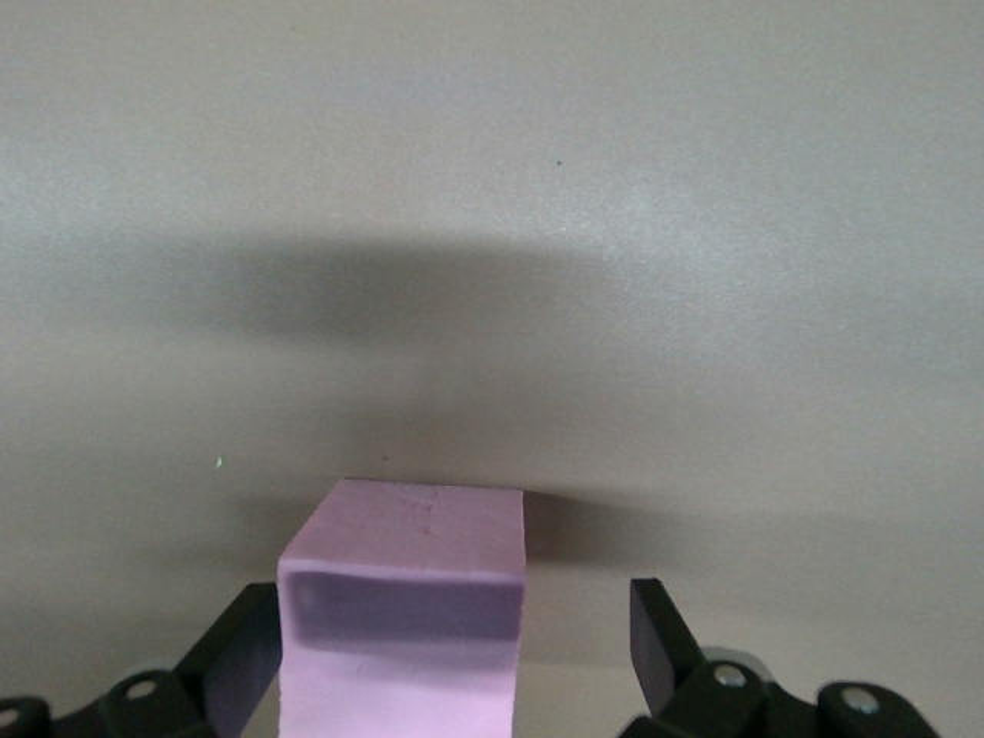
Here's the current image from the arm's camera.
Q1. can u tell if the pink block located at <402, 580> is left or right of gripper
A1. My answer: left.

